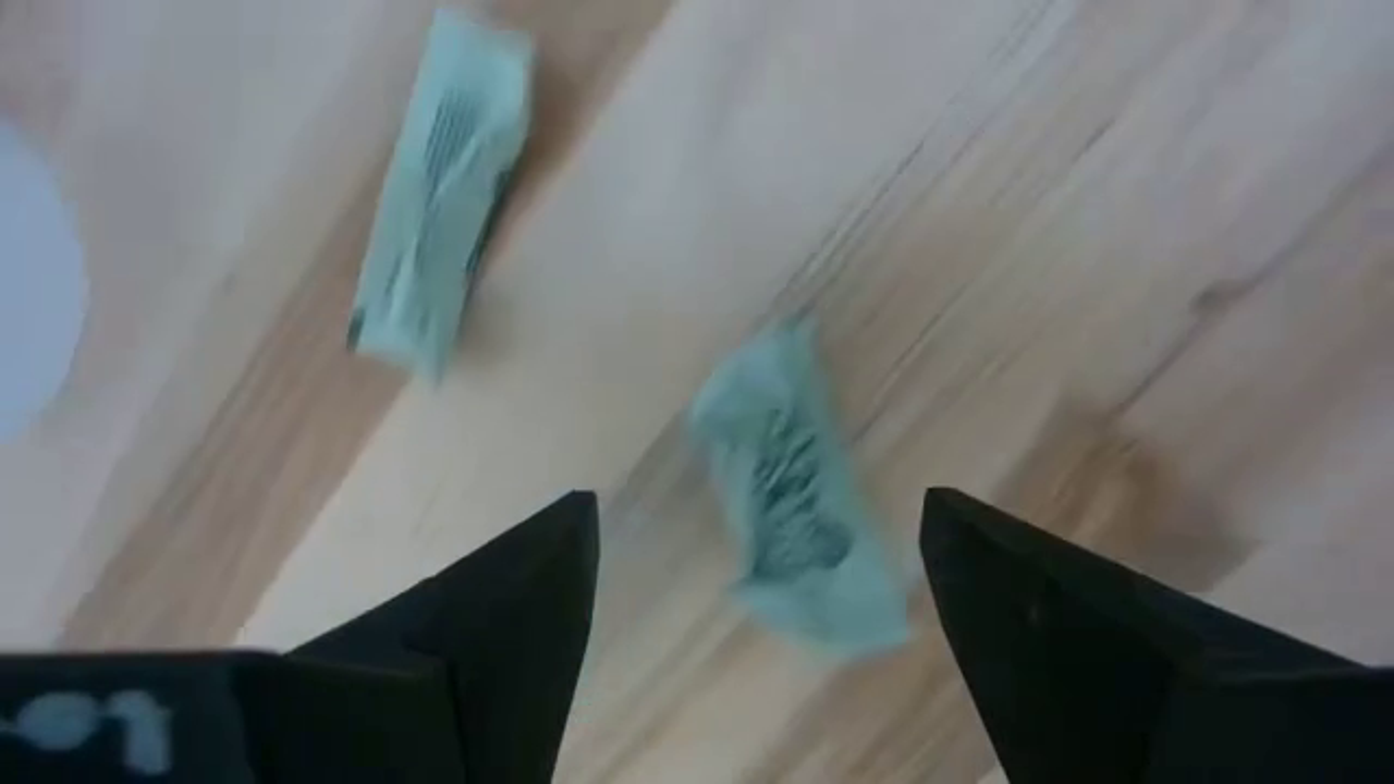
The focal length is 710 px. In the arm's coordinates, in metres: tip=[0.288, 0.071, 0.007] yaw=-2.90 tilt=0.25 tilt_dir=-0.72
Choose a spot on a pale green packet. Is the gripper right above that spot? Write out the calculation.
Pale green packet: pixel (462, 138)
Going straight down, the gripper lands at: (773, 492)
Error right in the picture ≈ -0.054 m
Error up in the picture ≈ 0.063 m
Picture right, in the arm's axes = (cos(yaw), sin(yaw)) = (cos(-2.90), sin(-2.90)) = (-0.971, -0.239)
Picture up, in the arm's axes = (-sin(yaw), cos(yaw)) = (0.239, -0.971)
Move = error right × picture right + error up × picture up = -0.054 × (-0.971, -0.239) + 0.063 × (0.239, -0.971) = (0.067, -0.048) m
Goal = tip + move = (0.288, 0.071) + (0.067, -0.048) = (0.355, 0.023) m
Distance to move = √(0.067² + (-0.048)²) = 0.082 m
Lined up (within 0.02 m)? 0.082 ≥ 0.02, so no
